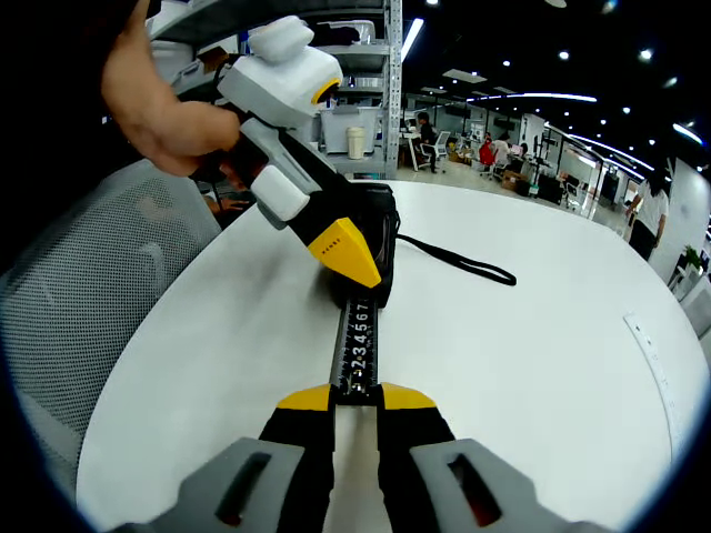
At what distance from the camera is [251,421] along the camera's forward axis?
0.11 meters

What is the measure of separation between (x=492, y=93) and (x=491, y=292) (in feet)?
22.06

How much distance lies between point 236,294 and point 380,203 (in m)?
0.15

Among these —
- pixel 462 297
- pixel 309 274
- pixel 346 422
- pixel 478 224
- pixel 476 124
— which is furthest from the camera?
pixel 476 124

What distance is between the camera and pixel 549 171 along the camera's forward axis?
3091 mm

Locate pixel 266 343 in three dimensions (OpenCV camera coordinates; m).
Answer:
(-0.068, 0.051, 0.158)

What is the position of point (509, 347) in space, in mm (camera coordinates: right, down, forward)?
(120, 58, 154)

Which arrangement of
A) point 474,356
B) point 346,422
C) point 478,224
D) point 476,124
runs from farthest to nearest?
1. point 476,124
2. point 478,224
3. point 474,356
4. point 346,422

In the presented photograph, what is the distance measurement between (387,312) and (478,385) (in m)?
0.09

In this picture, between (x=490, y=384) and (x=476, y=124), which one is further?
(x=476, y=124)

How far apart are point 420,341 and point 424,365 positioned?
21 millimetres

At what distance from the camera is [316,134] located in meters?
1.08

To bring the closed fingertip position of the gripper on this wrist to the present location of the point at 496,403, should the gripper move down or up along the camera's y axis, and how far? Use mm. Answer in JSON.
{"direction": "down", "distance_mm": 23}

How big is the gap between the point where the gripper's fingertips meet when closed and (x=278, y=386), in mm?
56

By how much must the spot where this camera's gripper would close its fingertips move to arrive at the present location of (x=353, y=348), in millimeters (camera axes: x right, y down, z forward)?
(-7, -16, 15)

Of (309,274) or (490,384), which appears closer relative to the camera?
(490,384)

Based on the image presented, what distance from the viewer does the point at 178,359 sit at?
0.13m

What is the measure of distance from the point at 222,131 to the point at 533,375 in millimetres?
263

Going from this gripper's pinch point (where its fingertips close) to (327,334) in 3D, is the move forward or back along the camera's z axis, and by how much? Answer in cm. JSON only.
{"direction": "forward", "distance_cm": 4.2}

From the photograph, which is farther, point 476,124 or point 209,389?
point 476,124

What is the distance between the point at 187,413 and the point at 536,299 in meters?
0.32

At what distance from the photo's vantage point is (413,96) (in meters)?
4.37

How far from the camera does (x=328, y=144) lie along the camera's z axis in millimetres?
1022

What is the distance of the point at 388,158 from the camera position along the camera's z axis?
90.8 cm

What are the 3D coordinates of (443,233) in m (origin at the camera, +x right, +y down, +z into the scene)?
(0.115, -0.055, 0.304)

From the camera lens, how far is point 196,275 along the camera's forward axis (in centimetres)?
21.9

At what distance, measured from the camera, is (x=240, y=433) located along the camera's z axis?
0.332 ft
